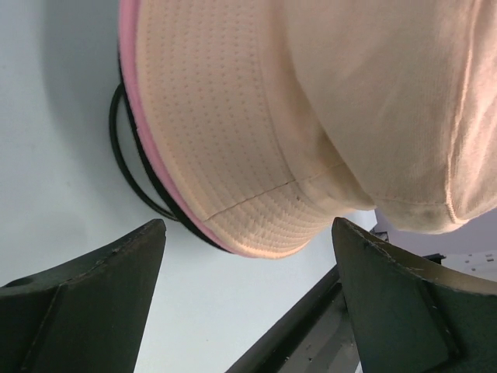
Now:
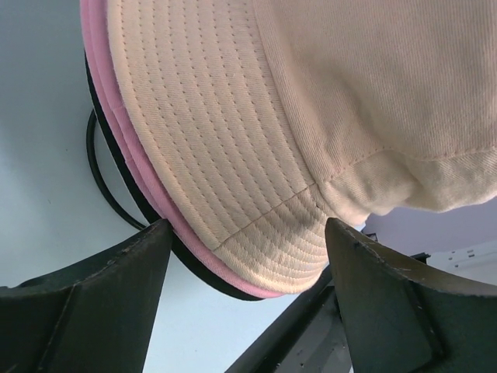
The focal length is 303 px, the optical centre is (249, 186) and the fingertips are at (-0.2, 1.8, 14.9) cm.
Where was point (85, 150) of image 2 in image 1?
[107, 127]
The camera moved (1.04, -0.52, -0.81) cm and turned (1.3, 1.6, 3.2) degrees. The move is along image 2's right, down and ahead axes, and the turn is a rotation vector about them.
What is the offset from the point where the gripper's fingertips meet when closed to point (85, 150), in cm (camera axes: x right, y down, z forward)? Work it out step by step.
In image 1: (107, 127)
Lens distortion: small
Without the rotation = (107, 127) rotated by (-1.3, -1.6, -3.2) degrees = (94, 142)
Parallax in x = 94 − 85 = 9 px, too small to triangulate
Depth ≈ 21.3 cm
Right of the camera ≈ -11.7 cm
Down from the camera ≈ -2.6 cm
Offset = (right, down, depth) − fingertips = (-11.7, -2.6, 21.3) − (-0.2, 1.8, 14.9) = (-11.5, -4.4, 6.4) cm
Would closing now pinch that exact spot? no
